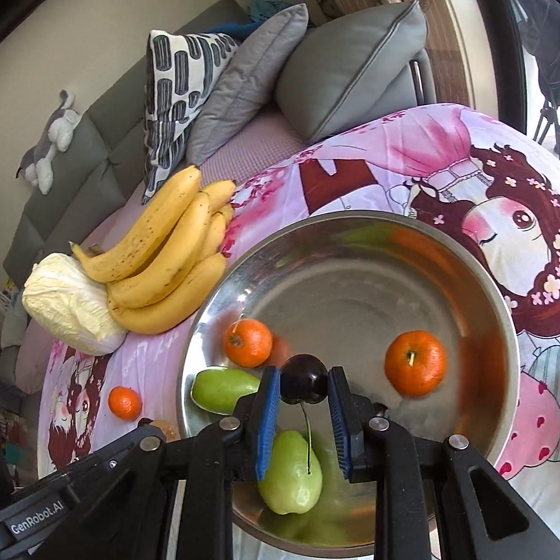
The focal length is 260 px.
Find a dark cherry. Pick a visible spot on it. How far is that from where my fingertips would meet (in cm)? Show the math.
Where the fingertips would meet: at (302, 376), depth ≈ 12.9 cm
Dark cherry: at (304, 378), depth ≈ 11.7 cm
Ahead = object depth − fingertip depth = 11.7 − 12.9 = -1.2 cm
Right of the fingertips ≈ 0.1 cm
Down from the fingertips ≈ -0.3 cm
Distance = √(ahead² + right² + down²) = √((-1.2)² + 0.1² + (-0.3)²) = 1.2 cm
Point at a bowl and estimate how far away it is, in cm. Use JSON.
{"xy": [351, 215], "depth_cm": 18.2}
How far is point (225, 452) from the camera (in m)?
0.066
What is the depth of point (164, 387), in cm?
23.2
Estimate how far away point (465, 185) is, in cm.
18.4
